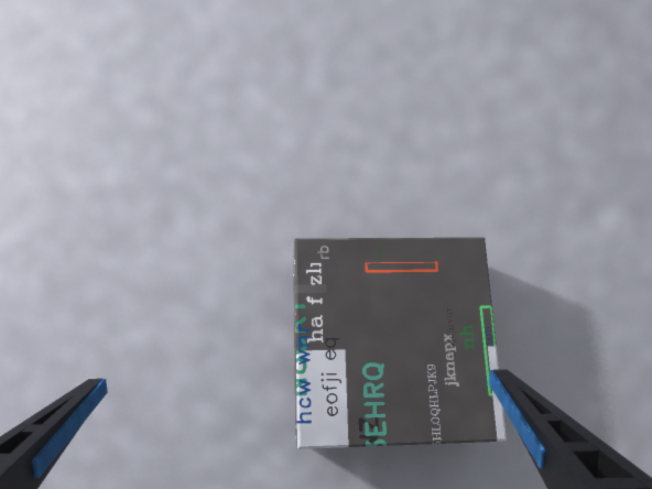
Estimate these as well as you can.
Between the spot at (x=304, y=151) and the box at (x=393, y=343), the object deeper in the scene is the spot at (x=304, y=151).
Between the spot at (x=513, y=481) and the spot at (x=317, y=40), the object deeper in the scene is the spot at (x=317, y=40).
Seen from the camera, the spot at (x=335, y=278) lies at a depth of 17 centimeters.
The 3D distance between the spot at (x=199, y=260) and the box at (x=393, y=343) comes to 8 centimeters.
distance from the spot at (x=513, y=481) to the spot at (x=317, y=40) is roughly 19 centimeters
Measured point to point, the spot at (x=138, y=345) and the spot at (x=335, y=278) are 8 centimeters apart.
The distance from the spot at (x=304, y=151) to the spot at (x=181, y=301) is 8 centimeters.
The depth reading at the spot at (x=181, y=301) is 19 centimeters.
